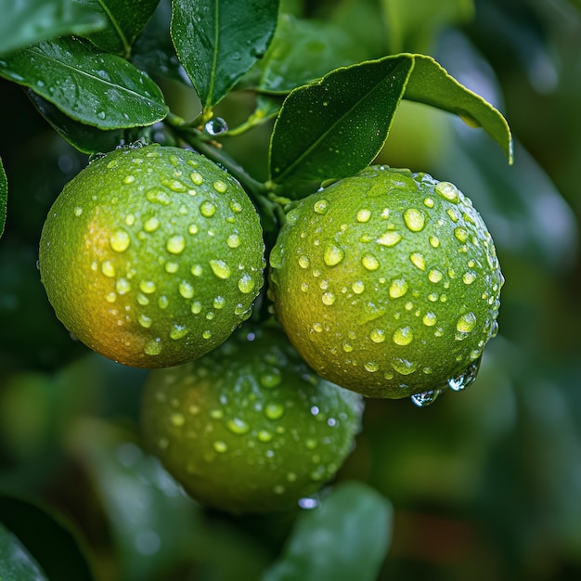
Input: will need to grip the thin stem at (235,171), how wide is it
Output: 3 mm
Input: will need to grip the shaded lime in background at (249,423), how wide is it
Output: 50 mm
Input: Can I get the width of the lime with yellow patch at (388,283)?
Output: 48 mm
